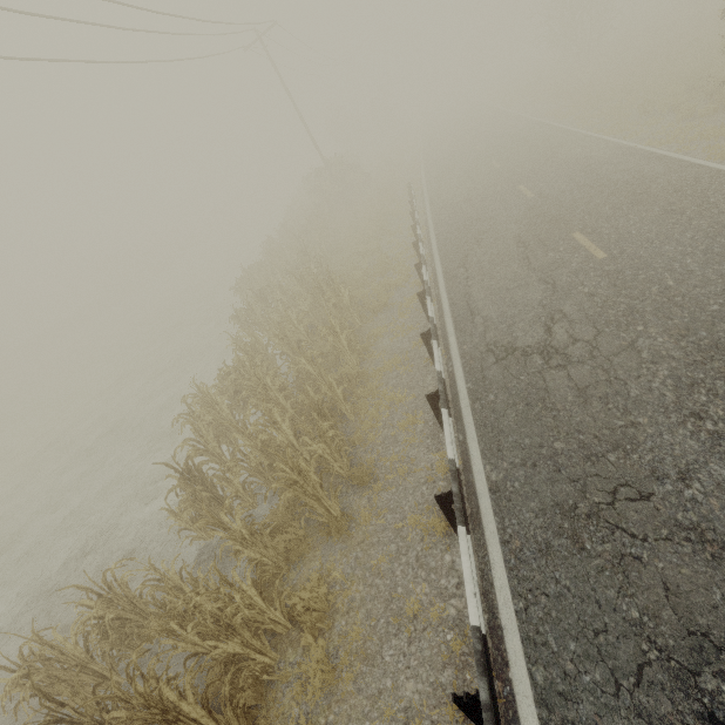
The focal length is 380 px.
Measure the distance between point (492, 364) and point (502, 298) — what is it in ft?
7.84

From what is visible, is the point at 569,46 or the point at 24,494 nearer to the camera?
the point at 24,494

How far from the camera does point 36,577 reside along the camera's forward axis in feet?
32.4

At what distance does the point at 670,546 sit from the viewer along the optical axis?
13.2 ft

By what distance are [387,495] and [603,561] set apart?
10.5ft

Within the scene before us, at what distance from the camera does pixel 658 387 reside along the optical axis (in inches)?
215

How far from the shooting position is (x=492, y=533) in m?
5.04

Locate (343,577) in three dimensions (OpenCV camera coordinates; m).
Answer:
(-0.29, 3.14, 5.50)

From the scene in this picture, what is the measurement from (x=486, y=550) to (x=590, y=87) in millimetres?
26859

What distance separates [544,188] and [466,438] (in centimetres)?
1107

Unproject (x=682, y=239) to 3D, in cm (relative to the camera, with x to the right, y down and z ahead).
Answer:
(655, -252, 777)

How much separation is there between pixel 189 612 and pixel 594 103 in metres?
25.8

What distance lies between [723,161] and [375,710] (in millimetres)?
14144

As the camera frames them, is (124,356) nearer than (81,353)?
Yes

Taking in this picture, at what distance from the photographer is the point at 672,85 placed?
15.6m

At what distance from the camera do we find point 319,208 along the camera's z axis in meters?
27.2

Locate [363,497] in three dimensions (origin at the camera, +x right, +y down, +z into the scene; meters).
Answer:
(0.01, 2.40, 6.67)

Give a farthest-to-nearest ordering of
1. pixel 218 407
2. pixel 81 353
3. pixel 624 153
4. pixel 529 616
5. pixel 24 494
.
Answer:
pixel 81 353, pixel 24 494, pixel 624 153, pixel 218 407, pixel 529 616

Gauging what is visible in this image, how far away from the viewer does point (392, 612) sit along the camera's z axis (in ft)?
16.4

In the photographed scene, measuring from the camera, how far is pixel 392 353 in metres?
9.92

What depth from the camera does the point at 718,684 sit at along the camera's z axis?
319 centimetres

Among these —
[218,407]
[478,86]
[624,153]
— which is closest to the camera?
[218,407]

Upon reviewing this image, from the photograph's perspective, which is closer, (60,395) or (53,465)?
(53,465)
